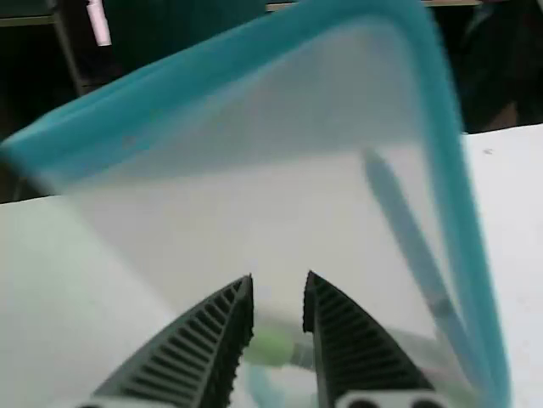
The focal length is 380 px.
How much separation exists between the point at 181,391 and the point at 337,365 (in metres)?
0.04

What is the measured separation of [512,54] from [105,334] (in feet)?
4.36

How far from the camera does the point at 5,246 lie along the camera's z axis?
1.337 feet

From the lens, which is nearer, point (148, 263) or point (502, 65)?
point (148, 263)

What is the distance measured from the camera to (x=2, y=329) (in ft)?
1.07

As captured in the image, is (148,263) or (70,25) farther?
(70,25)

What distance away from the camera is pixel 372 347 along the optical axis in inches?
3.77

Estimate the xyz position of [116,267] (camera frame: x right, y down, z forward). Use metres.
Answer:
(-0.154, 0.062, 0.383)

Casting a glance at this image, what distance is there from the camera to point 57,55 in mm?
1413

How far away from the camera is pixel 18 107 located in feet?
4.64

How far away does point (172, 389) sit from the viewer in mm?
82

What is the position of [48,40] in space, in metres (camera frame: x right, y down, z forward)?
(-0.793, -0.586, 1.367)

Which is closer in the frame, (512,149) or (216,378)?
(216,378)

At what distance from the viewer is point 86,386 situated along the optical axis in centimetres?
28.8

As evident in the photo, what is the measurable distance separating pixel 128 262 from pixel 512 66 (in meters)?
1.27

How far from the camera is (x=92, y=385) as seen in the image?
0.29 m

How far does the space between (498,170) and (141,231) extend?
1.545ft
